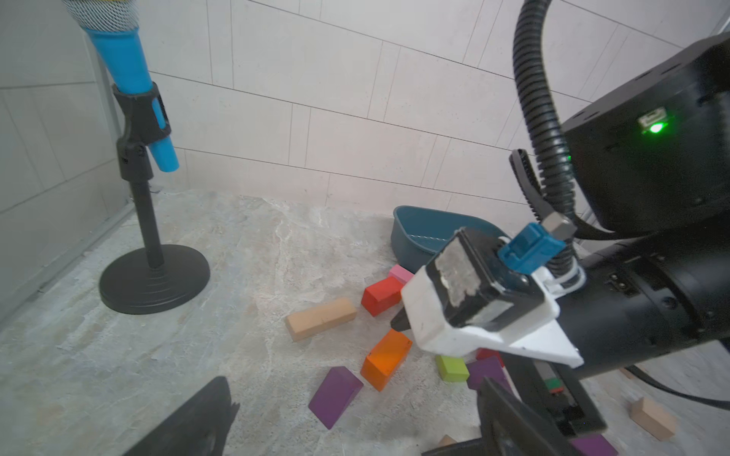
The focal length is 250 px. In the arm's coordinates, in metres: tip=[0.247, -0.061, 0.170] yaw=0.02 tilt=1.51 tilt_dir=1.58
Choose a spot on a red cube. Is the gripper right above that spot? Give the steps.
Red cube: at (381, 296)
Spot straight below the gripper: below the picture
Gap right in the picture ≈ 0.067 m
Gap up in the picture ≈ 0.219 m
Picture right, in the arm's axes = (cos(yaw), sin(yaw)) = (cos(0.02), sin(0.02)) = (1.000, 0.020)
Picture up, in the arm's axes = (-sin(yaw), cos(yaw)) = (-0.020, 1.000)
Move = gap right · picture right + gap up · picture up = 0.067 · (1.000, 0.020) + 0.219 · (-0.020, 1.000) = (0.063, 0.220) m
Goal = tip + move = (0.247, -0.061) + (0.063, 0.220) = (0.310, 0.159) m
Distance to move = √(0.063² + 0.220²) = 0.229 m
Lined up (within 0.02 m)? 0.229 ≥ 0.02, so no
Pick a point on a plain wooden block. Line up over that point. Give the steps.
Plain wooden block: at (308, 322)
Spot straight below the gripper: below the picture
Gap right in the picture ≈ -0.029 m
Gap up in the picture ≈ 0.168 m
Picture right, in the arm's axes = (cos(yaw), sin(yaw)) = (cos(0.02), sin(0.02)) = (1.000, 0.020)
Picture up, in the arm's axes = (-sin(yaw), cos(yaw)) = (-0.020, 1.000)
Move = gap right · picture right + gap up · picture up = -0.029 · (1.000, 0.020) + 0.168 · (-0.020, 1.000) = (-0.032, 0.167) m
Goal = tip + move = (0.247, -0.061) + (-0.032, 0.167) = (0.215, 0.106) m
Distance to move = √((-0.032)² + 0.167²) = 0.170 m
Lined up before moving (within 0.02 m)? 0.170 ≥ 0.02, so no
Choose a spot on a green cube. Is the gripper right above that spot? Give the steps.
Green cube: at (452, 368)
Spot straight below the gripper: below the picture
Gap right in the picture ≈ 0.155 m
Gap up in the picture ≈ 0.137 m
Picture right, in the arm's axes = (cos(yaw), sin(yaw)) = (cos(0.02), sin(0.02)) = (1.000, 0.020)
Picture up, in the arm's axes = (-sin(yaw), cos(yaw)) = (-0.020, 1.000)
Move = gap right · picture right + gap up · picture up = 0.155 · (1.000, 0.020) + 0.137 · (-0.020, 1.000) = (0.152, 0.140) m
Goal = tip + move = (0.247, -0.061) + (0.152, 0.140) = (0.399, 0.079) m
Distance to move = √(0.152² + 0.140²) = 0.207 m
Lined up (within 0.02 m)? 0.207 ≥ 0.02, so no
